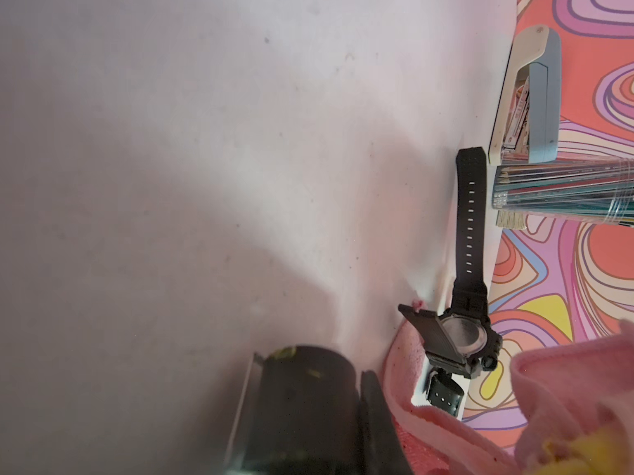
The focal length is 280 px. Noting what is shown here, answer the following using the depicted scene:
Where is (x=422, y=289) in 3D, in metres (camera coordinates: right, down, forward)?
(0.077, 0.035, 0.194)

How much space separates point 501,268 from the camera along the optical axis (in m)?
0.68

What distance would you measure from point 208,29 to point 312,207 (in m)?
0.05

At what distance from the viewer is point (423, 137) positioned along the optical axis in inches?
5.55

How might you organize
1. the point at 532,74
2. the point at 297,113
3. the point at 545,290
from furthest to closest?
1. the point at 545,290
2. the point at 532,74
3. the point at 297,113

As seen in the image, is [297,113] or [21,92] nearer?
[21,92]

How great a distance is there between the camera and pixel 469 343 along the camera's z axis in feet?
0.64

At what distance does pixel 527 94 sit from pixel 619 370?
12.66 inches

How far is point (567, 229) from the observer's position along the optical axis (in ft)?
1.99

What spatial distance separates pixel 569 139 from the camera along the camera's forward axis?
54.1 cm

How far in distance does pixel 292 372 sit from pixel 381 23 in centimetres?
10.7

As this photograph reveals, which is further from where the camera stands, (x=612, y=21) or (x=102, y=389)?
(x=612, y=21)

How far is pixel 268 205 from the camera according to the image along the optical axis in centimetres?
7.1

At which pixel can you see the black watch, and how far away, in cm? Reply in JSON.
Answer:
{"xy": [466, 339], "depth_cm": 19.8}

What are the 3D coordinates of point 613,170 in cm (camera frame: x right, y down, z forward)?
(37.2, -7.9, 30.9)

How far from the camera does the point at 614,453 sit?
73 mm

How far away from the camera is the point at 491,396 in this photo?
2.113 feet

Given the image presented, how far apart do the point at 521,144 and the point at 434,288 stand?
217 millimetres
